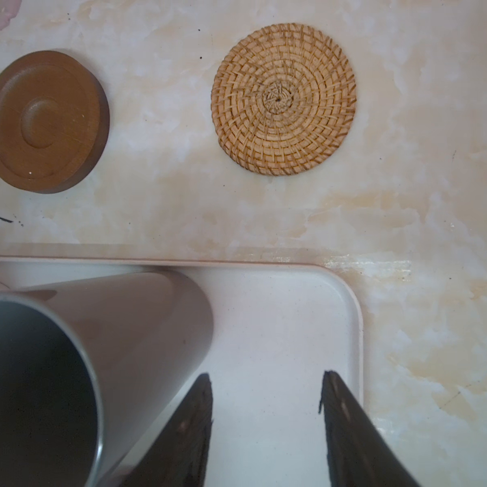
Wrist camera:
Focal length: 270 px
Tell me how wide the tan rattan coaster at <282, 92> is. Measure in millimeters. 105 mm.
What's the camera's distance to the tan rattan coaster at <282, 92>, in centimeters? 20.1 cm.
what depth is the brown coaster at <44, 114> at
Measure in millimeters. 225 mm.
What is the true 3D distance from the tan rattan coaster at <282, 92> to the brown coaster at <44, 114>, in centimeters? 19.7 cm.
